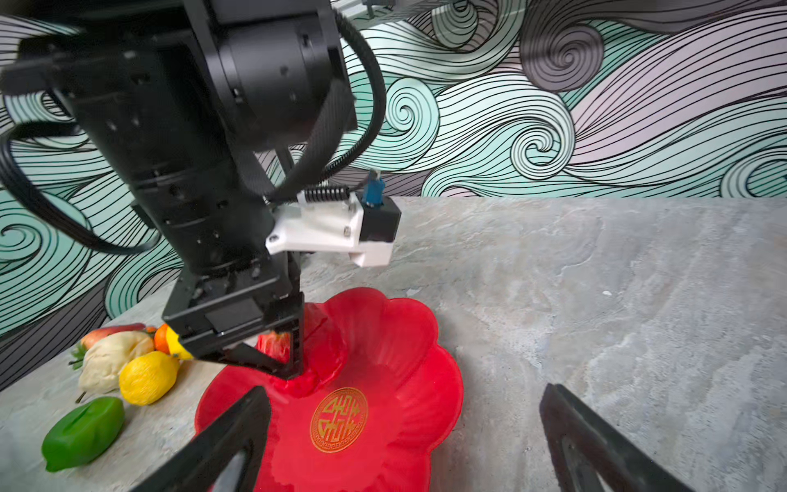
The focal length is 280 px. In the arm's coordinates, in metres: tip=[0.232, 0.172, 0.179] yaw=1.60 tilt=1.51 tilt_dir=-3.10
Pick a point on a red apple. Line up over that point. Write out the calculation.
Red apple: pixel (275, 343)
Where the gripper would land: below the picture
Offset right in the picture ≈ -0.112 m
Offset up in the picture ≈ 0.093 m
Picture right, in the arm's axes = (cos(yaw), sin(yaw)) = (cos(1.60), sin(1.60)) = (-0.029, 1.000)
Picture up, in the arm's axes = (-sin(yaw), cos(yaw)) = (-1.000, -0.029)
Move = offset right × picture right + offset up × picture up = -0.112 × (-0.029, 1.000) + 0.093 × (-1.000, -0.029) = (-0.090, -0.115) m
Goal = tip + move = (0.232, 0.172) + (-0.090, -0.115) = (0.142, 0.057) m
Distance to move = √((-0.090)² + (-0.115)²) = 0.146 m
Lined up to begin with (within 0.02 m)? 0.146 ≥ 0.02, so no
